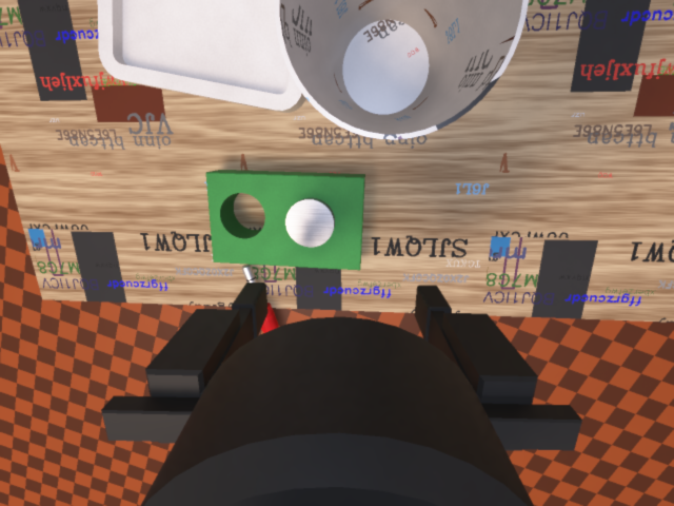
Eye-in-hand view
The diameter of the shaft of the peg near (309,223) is 2.6 centimetres.
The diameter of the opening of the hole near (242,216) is 2.6 centimetres.
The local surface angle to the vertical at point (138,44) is 90 deg.
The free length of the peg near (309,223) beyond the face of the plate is 0.7 centimetres.
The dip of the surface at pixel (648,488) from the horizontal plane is 0 deg.
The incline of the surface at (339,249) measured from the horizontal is 0 deg.
